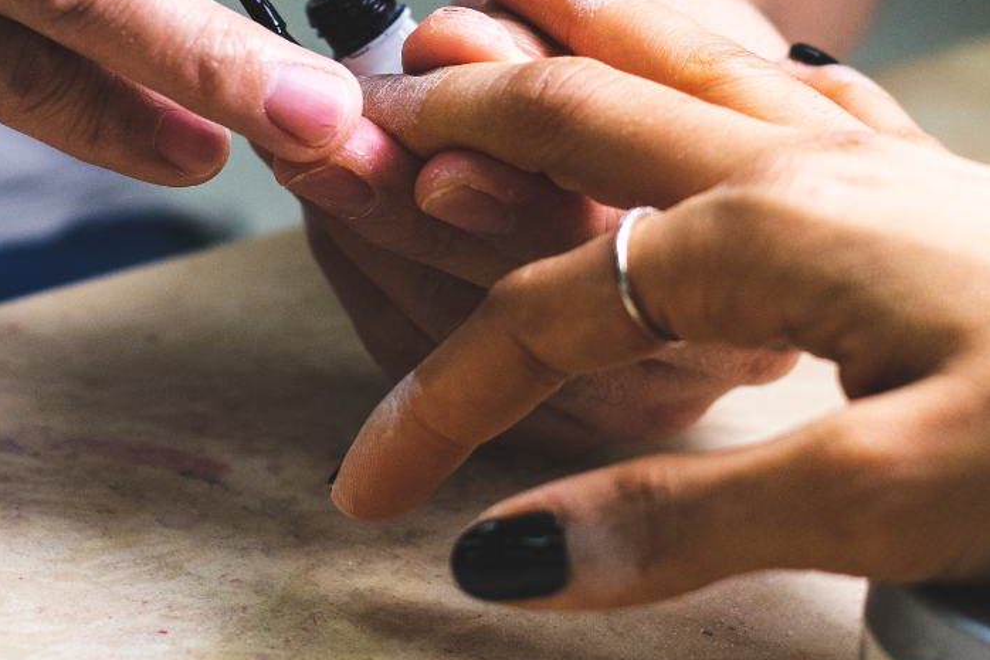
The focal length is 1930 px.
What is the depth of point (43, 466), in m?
0.323
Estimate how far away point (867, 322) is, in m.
0.260
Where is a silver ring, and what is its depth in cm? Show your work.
Pixel: (624, 271)
Edge pixels: (623, 216), (654, 339)
Size in pixels = sqrt((654 - 623)**2 + (339 - 216)**2) = 127 px
Real size ~ 1.8 cm
Depth = focal length * real size / size in pixels = 1930 * 1.8 / 127 = 27.4 cm
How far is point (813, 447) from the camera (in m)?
0.252
